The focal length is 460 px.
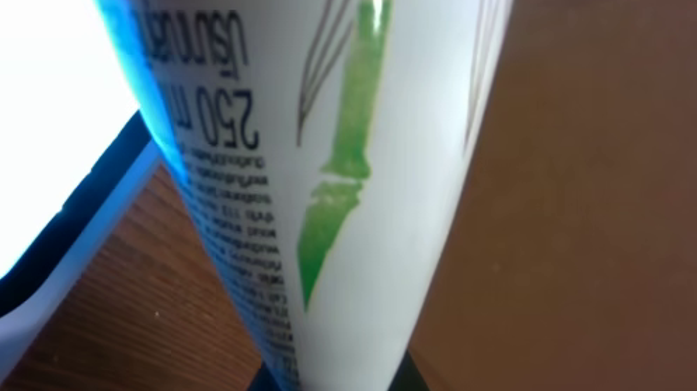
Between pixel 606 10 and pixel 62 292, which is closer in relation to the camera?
pixel 62 292

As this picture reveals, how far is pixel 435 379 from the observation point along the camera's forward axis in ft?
1.731

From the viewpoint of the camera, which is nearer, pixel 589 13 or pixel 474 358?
pixel 589 13

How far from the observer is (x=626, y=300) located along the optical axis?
34.7 centimetres

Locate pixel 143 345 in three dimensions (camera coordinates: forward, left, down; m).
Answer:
(0.186, 0.083, 0.060)

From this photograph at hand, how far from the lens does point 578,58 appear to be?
0.608 feet

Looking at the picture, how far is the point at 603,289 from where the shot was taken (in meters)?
0.339

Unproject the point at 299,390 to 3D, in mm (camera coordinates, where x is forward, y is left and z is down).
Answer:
(63, 7, 26)

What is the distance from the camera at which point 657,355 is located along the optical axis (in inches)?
16.56

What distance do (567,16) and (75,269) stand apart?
18.2 centimetres

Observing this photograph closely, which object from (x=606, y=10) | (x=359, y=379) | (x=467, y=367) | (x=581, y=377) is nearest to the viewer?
(x=359, y=379)

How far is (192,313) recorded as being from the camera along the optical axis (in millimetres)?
211

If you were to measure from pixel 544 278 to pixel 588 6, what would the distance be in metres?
0.226

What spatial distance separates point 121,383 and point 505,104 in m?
0.201

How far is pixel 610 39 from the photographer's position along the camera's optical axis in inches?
6.93

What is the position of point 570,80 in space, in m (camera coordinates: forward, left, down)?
(0.195, -0.097, -0.050)

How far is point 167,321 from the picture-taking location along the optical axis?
0.198m

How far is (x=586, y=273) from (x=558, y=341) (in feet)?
0.456

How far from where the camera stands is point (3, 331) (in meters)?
0.085

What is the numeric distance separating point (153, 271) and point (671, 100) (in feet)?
0.768

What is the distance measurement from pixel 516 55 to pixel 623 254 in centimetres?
18.1

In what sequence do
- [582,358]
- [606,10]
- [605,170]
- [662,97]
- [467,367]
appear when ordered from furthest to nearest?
[467,367], [582,358], [605,170], [662,97], [606,10]

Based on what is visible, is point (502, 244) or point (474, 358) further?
point (474, 358)
